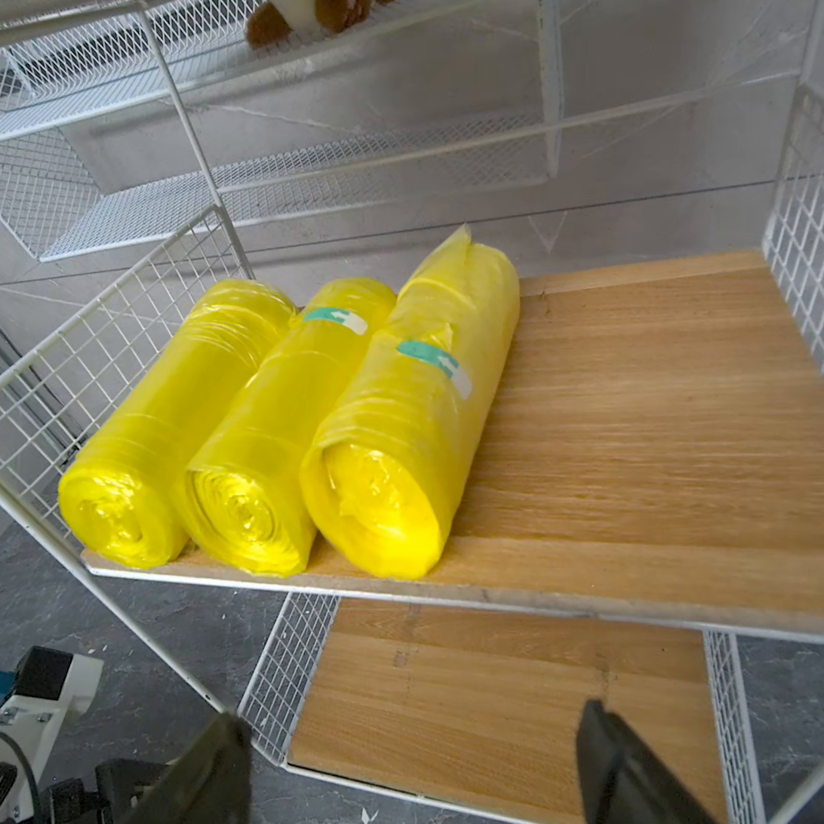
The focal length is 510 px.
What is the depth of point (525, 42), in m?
0.335
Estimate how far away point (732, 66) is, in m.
0.323
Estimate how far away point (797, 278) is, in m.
0.236
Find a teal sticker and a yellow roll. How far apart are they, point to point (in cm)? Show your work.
Teal sticker: at (417, 350), depth ≈ 17.1 cm
Yellow roll: at (115, 488), depth ≈ 17.2 cm
Gap across the image ≈ 11.1 cm
Depth gap = 17.2 - 17.1 = 0.1 cm
Distance = √(gap across the image² + depth gap²) = √(11.1² + 0.1²) = 11.1 cm
